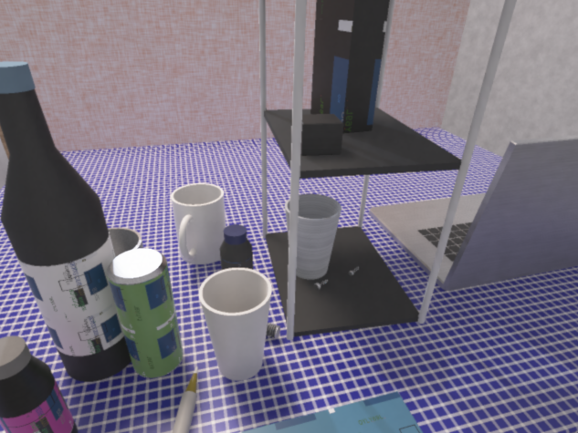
### Is distance camera to the mug at pixel x=199, y=221 smaller than 70 centimeters? Return a boolean.
true

### How much farther away does the surface at x=157, y=420 sit than the bottle at pixel x=57, y=231 (centimeters)?
Behind the bottle at pixel x=57, y=231, at a greater camera distance, sits the surface at x=157, y=420, by 4.9 centimeters.

### In this picture, how far from the camera is the laptop at pixel x=536, y=211 (centimeters)?
The z-distance from the camera to the laptop at pixel x=536, y=211 is 46.5 centimeters.

### how much behind the surface at x=30, y=103 is the surface at x=334, y=273
Measure in centimeters.
The surface at x=334, y=273 is farther from the camera than the surface at x=30, y=103 by 26.4 centimeters.

### Please tell me the depth of the cup at pixel x=314, y=233 as seen from the camera. Measure in centimeters.
Looking through the camera, the cup at pixel x=314, y=233 is about 47.9 centimeters away.

### distance from camera to the surface at x=147, y=314 (centimeters)?
Along the camera's viewing axis, the surface at x=147, y=314 is 34.2 centimeters out.

### What distance separates the surface at x=67, y=312 from the camera (centimeters)?
The surface at x=67, y=312 appears at a camera distance of 33.4 centimeters.

### Estimate the distance between the camera and the surface at x=341, y=1. Measure in centimeters.
From the viewpoint of this photo, the surface at x=341, y=1 is 40.0 centimeters away.

